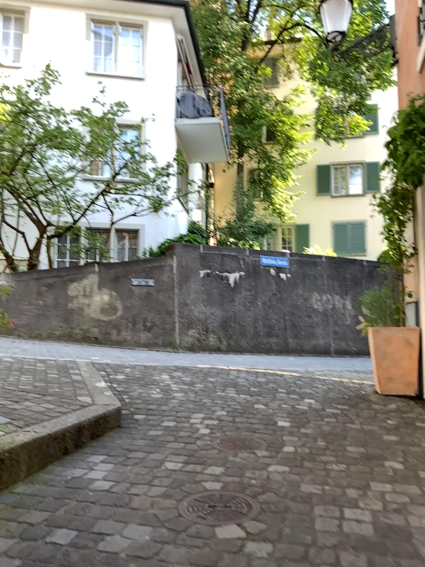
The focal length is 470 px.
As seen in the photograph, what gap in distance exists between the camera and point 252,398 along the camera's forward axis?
144 inches

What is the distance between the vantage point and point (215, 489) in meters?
1.91

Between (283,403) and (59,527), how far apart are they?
7.24 ft

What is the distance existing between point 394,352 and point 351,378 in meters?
0.68

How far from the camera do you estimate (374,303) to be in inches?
183

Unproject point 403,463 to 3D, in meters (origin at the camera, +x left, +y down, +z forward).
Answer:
(-0.91, 0.87, 2.25)

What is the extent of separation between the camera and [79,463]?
222 cm

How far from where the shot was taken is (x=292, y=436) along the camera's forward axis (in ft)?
8.77

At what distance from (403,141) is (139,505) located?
3.40 meters

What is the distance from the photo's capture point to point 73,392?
3086 mm

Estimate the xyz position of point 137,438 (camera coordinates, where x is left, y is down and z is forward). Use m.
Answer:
(0.42, 0.86, 2.59)

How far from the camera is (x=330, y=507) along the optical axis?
68.4 inches

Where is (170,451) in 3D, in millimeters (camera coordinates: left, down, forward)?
(217, 857, 2375)

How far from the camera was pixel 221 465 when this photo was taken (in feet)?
7.19

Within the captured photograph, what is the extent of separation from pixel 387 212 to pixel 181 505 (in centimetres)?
368

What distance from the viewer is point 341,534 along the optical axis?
60.4 inches

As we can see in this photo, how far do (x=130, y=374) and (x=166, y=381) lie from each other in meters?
0.41
